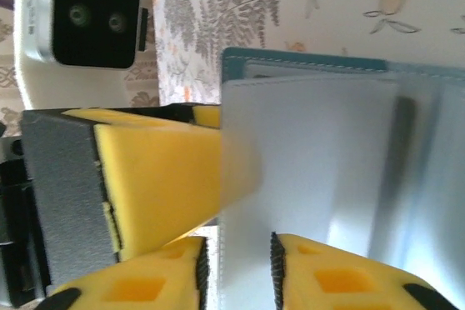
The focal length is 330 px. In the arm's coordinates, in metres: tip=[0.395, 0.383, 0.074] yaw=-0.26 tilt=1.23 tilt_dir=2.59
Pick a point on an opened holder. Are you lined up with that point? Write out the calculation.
Opened holder: at (342, 142)
Going straight down, the gripper lands at: (329, 229)
Error right in the picture ≈ 0.002 m
Error up in the picture ≈ 0.028 m
Picture right, in the arm's axes = (cos(yaw), sin(yaw)) = (cos(-0.26), sin(-0.26)) = (0.966, -0.257)
Picture up, in the arm's axes = (-sin(yaw), cos(yaw)) = (0.257, 0.966)
Move = error right × picture right + error up × picture up = 0.002 × (0.966, -0.257) + 0.028 × (0.257, 0.966) = (0.009, 0.027) m
New position = tip + move = (0.395, 0.383) + (0.009, 0.027) = (0.404, 0.410) m
Distance to move = √(0.009² + 0.027²) = 0.028 m
Lined up (within 0.02 m)? 0.028 ≥ 0.02, so no
